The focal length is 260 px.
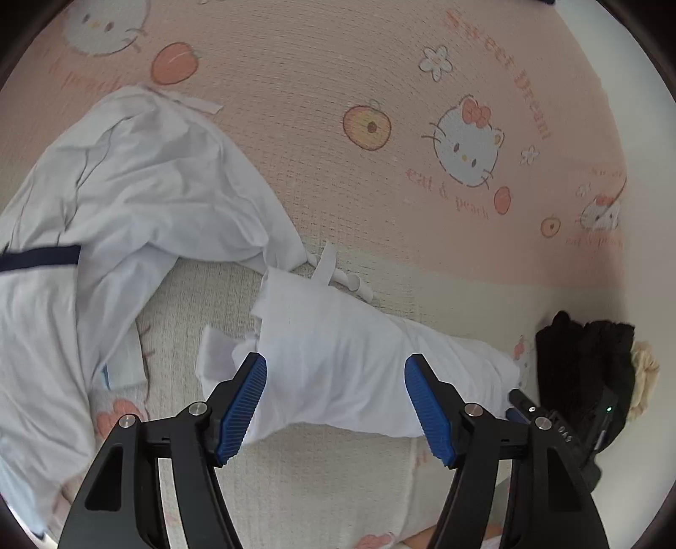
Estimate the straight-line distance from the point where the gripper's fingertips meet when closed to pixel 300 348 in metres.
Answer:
0.022

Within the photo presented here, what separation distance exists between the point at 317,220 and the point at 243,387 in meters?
0.177

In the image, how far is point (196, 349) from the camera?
162 millimetres

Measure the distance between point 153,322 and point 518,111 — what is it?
52.8cm

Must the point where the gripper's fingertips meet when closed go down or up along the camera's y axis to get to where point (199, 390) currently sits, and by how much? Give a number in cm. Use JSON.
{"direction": "down", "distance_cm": 3.7}

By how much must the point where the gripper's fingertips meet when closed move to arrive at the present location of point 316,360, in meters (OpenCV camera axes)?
(-0.010, 0.006, 0.012)

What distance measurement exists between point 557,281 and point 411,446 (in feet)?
1.882

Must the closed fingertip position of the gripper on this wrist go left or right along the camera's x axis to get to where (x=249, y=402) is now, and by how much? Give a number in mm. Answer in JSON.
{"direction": "left", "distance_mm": 32}

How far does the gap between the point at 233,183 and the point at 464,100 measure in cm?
31.5

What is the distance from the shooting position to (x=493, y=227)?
1.269 ft

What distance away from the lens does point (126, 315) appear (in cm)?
13.0

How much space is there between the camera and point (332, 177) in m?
0.250

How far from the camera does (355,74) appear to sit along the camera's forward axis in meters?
0.217

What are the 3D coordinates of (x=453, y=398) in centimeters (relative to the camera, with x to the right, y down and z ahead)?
(4.1, 3.8, 7.7)

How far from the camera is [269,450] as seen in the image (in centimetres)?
16.5

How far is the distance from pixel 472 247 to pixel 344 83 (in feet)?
0.911

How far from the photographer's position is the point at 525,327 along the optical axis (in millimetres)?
376

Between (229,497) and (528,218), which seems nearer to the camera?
(229,497)

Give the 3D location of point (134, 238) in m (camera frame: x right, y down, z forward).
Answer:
(-0.125, -0.031, 0.125)

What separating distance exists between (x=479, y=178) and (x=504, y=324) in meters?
0.241

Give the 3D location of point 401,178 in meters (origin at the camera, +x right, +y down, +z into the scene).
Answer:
(0.080, -0.133, 0.291)

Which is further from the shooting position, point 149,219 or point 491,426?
point 149,219

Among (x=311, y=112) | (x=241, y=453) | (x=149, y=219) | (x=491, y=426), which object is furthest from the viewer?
(x=311, y=112)

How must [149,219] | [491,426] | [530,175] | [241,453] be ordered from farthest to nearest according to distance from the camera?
1. [530,175]
2. [241,453]
3. [149,219]
4. [491,426]

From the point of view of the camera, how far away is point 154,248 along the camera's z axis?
14.0 centimetres

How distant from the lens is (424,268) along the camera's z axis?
28.1 centimetres

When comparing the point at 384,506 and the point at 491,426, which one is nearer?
the point at 491,426
